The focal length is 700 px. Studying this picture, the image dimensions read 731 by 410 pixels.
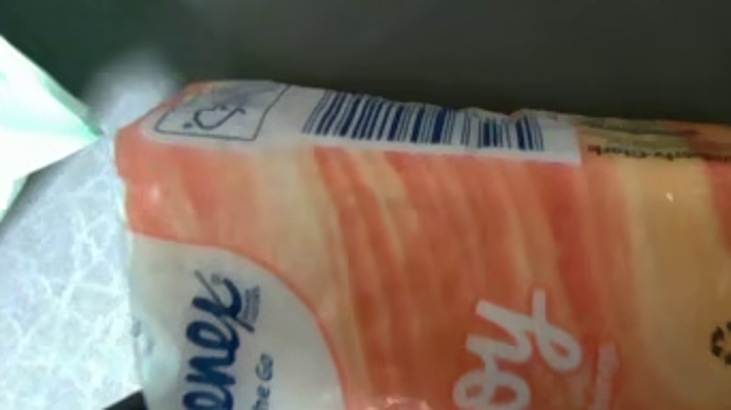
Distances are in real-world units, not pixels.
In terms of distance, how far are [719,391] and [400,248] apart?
0.123 ft

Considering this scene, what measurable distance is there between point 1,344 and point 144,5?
0.06 meters

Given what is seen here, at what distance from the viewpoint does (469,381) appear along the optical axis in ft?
0.24

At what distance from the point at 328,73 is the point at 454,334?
0.04m

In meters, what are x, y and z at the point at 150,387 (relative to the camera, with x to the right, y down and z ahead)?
(-0.023, 0.020, 0.081)

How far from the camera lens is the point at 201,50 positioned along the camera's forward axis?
0.312 feet

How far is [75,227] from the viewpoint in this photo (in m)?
0.11

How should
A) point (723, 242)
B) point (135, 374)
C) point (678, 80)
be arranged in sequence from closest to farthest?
point (723, 242) → point (678, 80) → point (135, 374)

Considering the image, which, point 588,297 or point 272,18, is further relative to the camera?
point 272,18

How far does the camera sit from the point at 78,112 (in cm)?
8.6

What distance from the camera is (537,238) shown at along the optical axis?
6.9 cm

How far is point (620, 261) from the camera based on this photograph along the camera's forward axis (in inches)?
2.67

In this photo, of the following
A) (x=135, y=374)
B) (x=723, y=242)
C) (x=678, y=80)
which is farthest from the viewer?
(x=135, y=374)

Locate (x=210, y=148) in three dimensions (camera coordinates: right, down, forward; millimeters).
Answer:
(-15, -6, 73)

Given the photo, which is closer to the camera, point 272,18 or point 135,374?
point 272,18

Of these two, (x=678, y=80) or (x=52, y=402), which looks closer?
(x=678, y=80)

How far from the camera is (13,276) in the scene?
110 millimetres

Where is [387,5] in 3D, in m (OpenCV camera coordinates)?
(0.003, -0.026, 0.089)

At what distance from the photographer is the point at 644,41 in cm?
8.5

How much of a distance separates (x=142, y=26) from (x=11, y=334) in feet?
0.17

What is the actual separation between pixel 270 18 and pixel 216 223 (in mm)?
31

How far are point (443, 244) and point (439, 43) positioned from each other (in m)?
0.03

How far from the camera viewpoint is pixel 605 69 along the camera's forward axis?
8.7 centimetres
